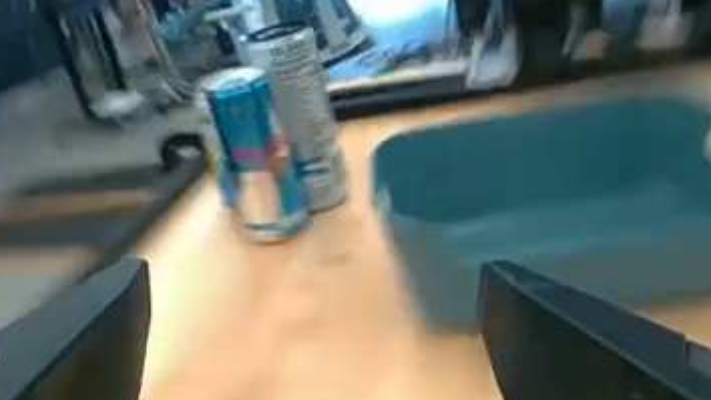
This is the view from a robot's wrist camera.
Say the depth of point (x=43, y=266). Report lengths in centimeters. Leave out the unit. 246.8
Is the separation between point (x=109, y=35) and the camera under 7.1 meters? yes
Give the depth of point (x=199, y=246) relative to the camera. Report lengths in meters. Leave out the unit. 0.582
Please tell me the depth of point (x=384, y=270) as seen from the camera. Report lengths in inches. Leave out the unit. 19.0
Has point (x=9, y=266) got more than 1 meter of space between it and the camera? yes
